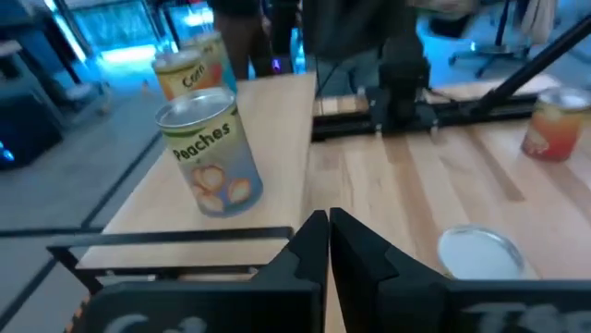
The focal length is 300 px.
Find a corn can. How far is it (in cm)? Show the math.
Position in the image: (186, 73)
Edge pixels: (158, 79), (207, 64)
Span in the image = √((207 - 158)² + (79 - 64)²) = 51 px
True span ≈ 6.3 cm
Depth = focal length · true span / span in the image = 300 · 6.3 / 51 = 37.1 cm
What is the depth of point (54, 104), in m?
2.919
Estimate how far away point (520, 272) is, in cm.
24.4
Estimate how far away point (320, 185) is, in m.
0.517
